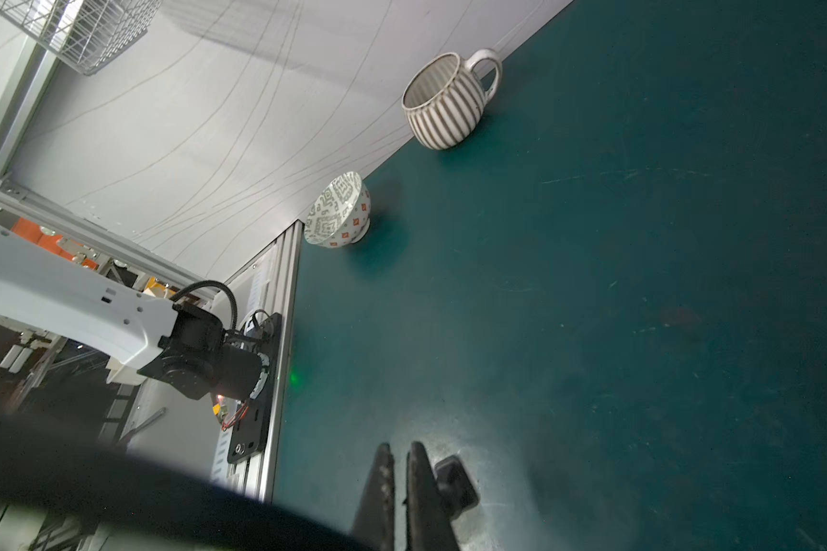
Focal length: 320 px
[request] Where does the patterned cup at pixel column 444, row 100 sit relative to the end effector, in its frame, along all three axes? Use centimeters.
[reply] 5.6 centimetres right; 9.4 centimetres up; 39.3 centimetres forward
